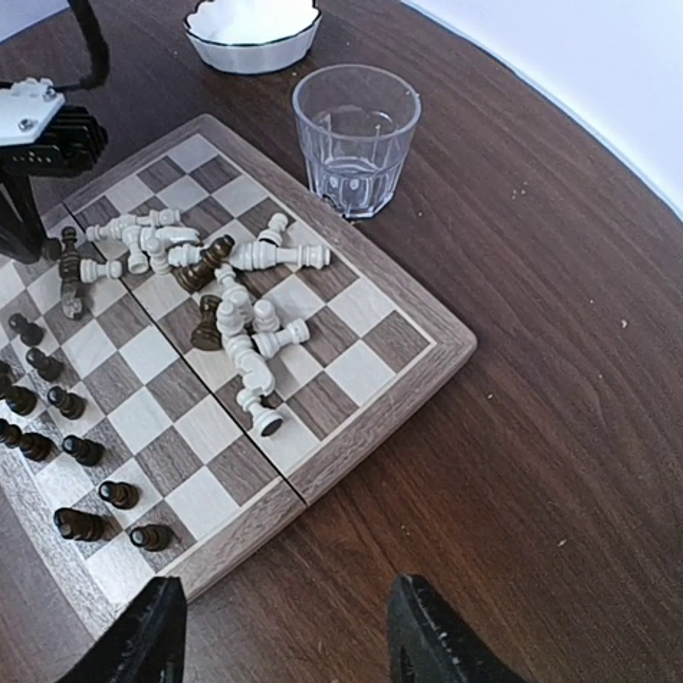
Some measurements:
need to line the fingers up with the board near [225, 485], which way, left or right? Return JSON.
Answer: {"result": "left"}
find the forward offset of the board from the fingertips along the approach axis
(Unit: inches) Return JSON.
Answer: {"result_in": 5.5}
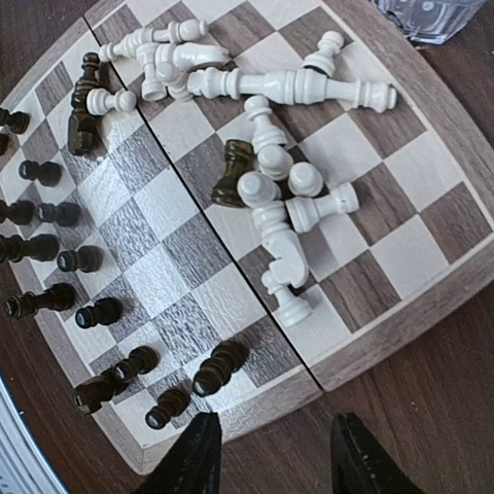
need to line the fingers up with the board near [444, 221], which way, left or right? Return JSON.
Answer: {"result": "right"}
find the forward offset of the board from the fingertips along the approach axis
(Unit: inches) Return JSON.
Answer: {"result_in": 3.4}
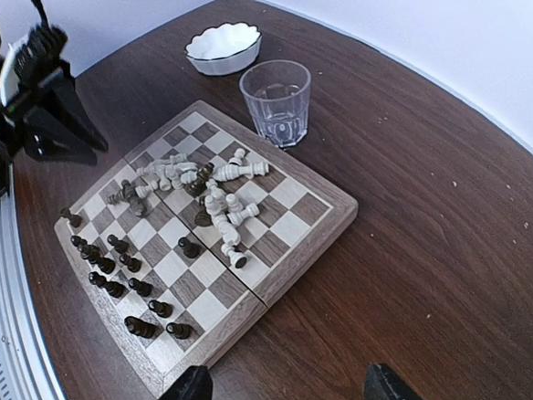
need to line the fingers up with the board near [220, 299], which way, left or right? Return JSON.
Answer: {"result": "left"}
find the forward offset of the board from the fingertips along the approach axis
(Unit: inches) Return JSON.
Answer: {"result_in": 6.6}
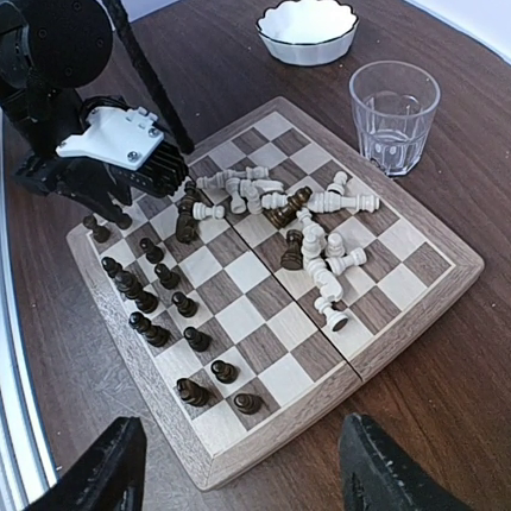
need to line the fingers up with the board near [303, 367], which way, left or right? Return JSON.
Answer: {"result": "right"}
find the forward offset of the board from the fingertips along the approach axis
(Unit: inches) Return JSON.
Answer: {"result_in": 6.0}
